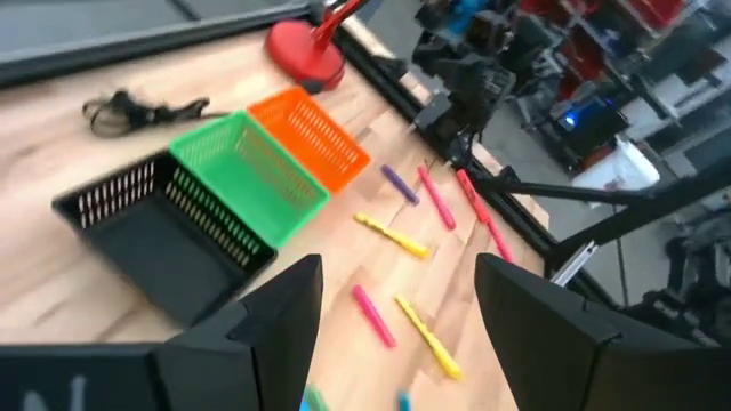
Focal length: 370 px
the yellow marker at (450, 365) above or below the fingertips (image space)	below
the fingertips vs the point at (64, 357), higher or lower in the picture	higher
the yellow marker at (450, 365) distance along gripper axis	29.3 cm
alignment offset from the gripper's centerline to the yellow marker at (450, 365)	9.8 cm right; 30.8 cm down
